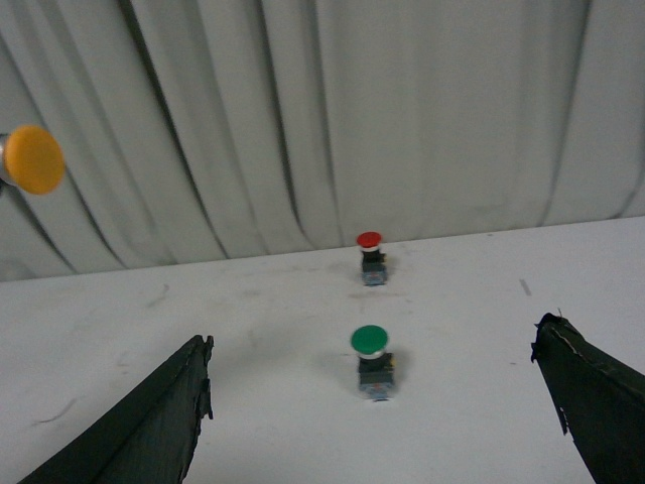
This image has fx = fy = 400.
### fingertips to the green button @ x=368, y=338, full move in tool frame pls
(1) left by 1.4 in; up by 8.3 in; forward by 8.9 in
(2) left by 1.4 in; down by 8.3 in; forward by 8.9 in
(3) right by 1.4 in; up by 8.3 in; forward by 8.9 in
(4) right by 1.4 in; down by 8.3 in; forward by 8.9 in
4

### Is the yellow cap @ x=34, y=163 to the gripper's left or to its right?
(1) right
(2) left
2

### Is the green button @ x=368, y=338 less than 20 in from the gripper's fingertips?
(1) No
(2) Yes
2

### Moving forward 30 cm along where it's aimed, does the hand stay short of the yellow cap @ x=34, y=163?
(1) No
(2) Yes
1

